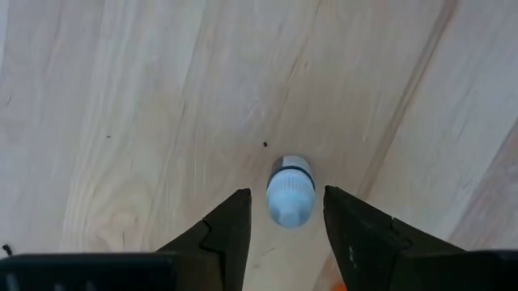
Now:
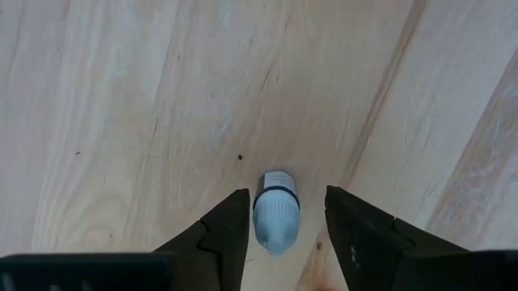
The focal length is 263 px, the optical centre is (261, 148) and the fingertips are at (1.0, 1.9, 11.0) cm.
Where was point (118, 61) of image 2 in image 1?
[150, 46]
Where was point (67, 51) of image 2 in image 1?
[102, 36]
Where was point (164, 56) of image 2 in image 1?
[194, 43]
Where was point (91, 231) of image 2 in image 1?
[117, 214]
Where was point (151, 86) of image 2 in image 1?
[180, 71]
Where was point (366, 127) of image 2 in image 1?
[395, 117]
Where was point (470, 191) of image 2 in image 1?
[508, 188]
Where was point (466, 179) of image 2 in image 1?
[504, 174]
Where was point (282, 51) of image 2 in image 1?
[311, 37]
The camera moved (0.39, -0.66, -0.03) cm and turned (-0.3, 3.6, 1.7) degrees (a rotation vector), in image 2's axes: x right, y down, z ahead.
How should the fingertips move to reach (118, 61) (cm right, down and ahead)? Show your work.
In image 1: (150, 46)
Lens distortion: small
Corrected for the turn = (150, 46) rotated by (0.3, -3.6, -1.7) degrees = (127, 45)
Shift in y = 45 - 61 = -16 px
Pixels from centre = 45 - 148 = -103 px
Depth = (focal length × move down - pixels from centre × move ahead) / shift = (263 × (-0.66) - (-103) × (-0.03)) / (-16) = (-173.58 - 3.09) / (-16) = -176.67 / (-16) = 11.0 cm
Right of the camera = (x - centre x) × depth / focal length = (118 - 261) × 11.0 / 263 = -6.0 cm
Down from the camera = (y - centre y) × depth / focal length = (61 - 148) × 11.0 / 263 = -3.6 cm
From the fingertips = (right, down, depth) - fingertips = (-6.0, -3.6, 11.0) - (1.0, 1.9, 11.0) = (-7.0, -5.5, 0.0) cm
Is that point where the fingertips would close? no
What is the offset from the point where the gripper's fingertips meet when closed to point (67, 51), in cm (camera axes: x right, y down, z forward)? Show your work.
In image 1: (102, 36)
Lens distortion: small
Corrected for the turn = (102, 36) rotated by (0.3, -3.6, -1.7) degrees = (75, 35)
Shift in y = 35 - 51 = -16 px
Pixels from centre = 35 - 148 = -113 px
Depth = (focal length × move down - pixels from centre × move ahead) / shift = (263 × (-0.66) - (-113) × (-0.03)) / (-16) = (-173.58 - 3.39) / (-16) = -176.97 / (-16) = 11.1 cm
Right of the camera ≈ -8.3 cm
Down from the camera ≈ -4.2 cm
From the fingertips = (right, down, depth) - fingertips = (-8.3, -4.2, 11.1) - (1.0, 1.9, 11.0) = (-9.3, -6.1, 0.1) cm
Is that point where the fingertips would close? no
